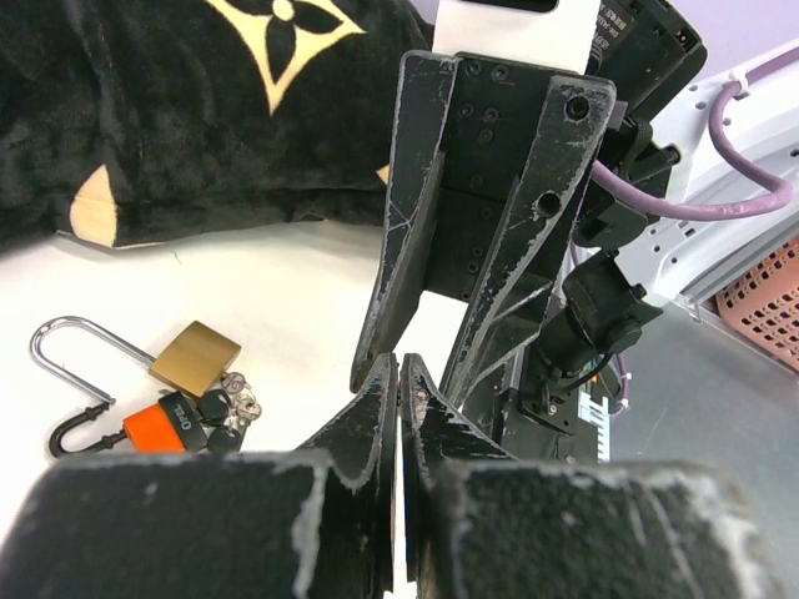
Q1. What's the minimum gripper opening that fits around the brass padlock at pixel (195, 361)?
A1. About 0.047 m

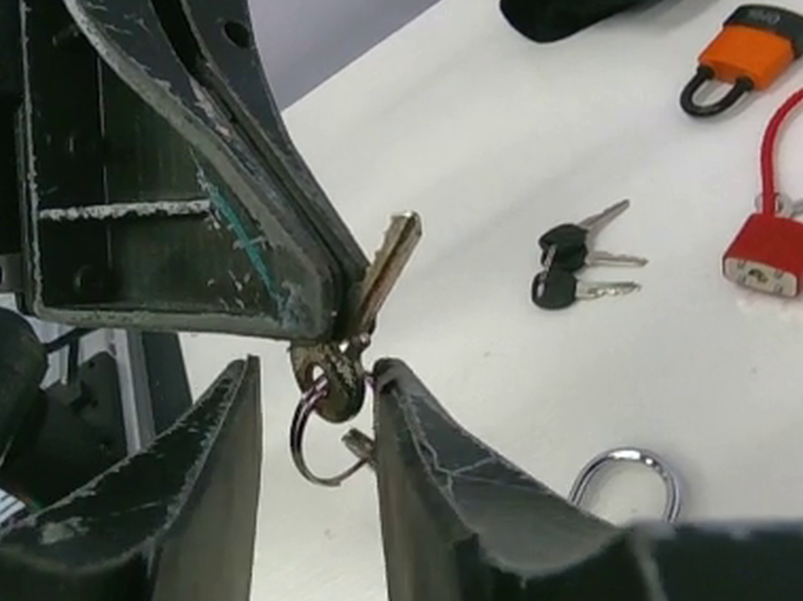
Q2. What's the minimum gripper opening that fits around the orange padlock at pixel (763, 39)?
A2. About 0.039 m

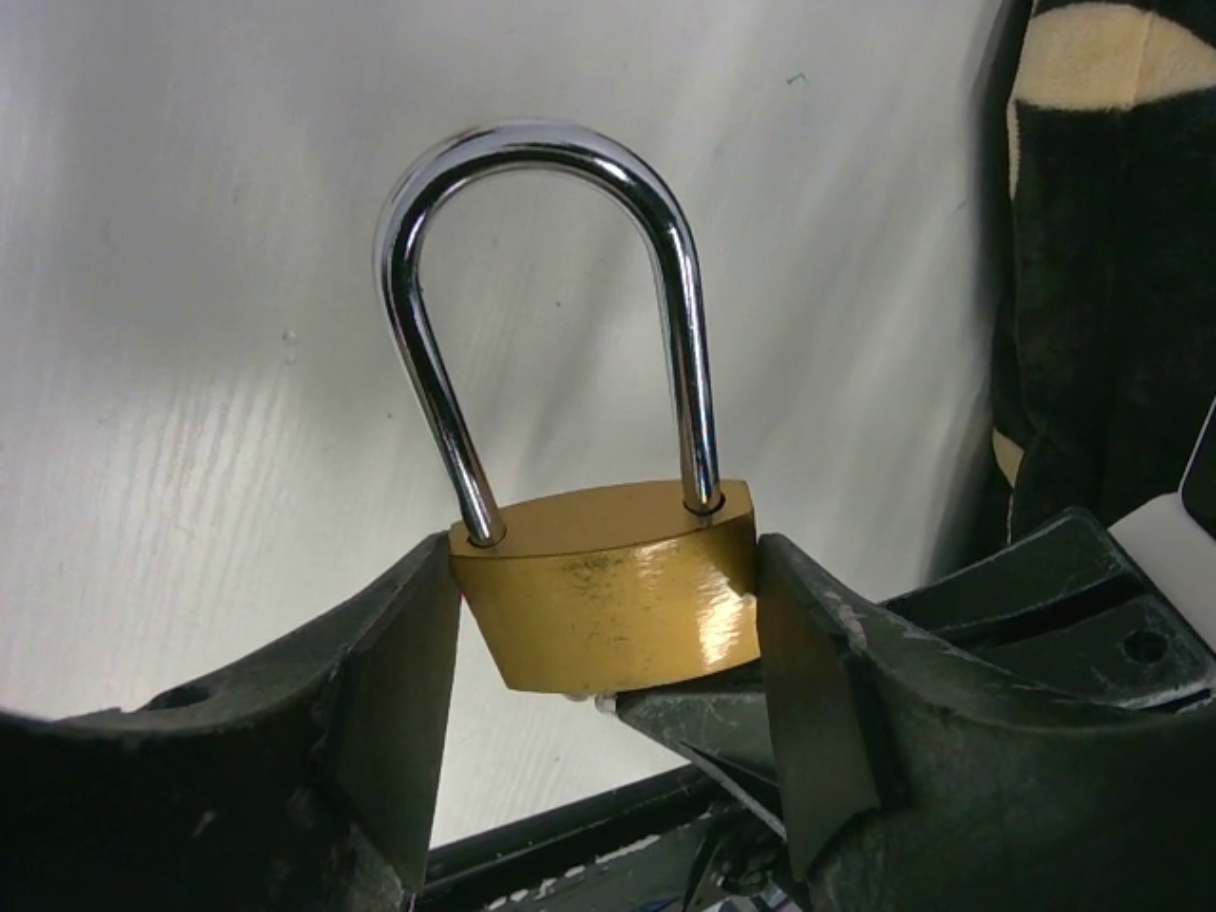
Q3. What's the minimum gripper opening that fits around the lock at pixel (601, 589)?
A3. About 0.045 m

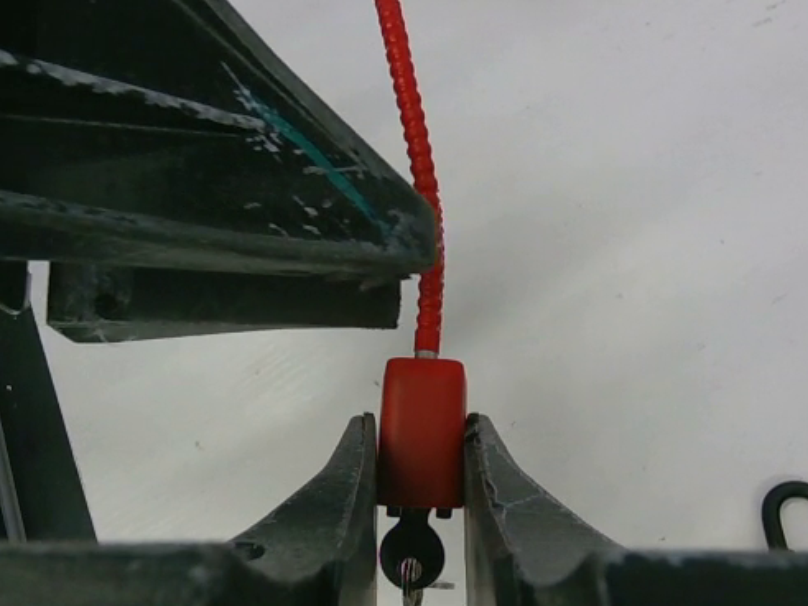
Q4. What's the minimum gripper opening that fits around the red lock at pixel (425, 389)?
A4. About 0.016 m

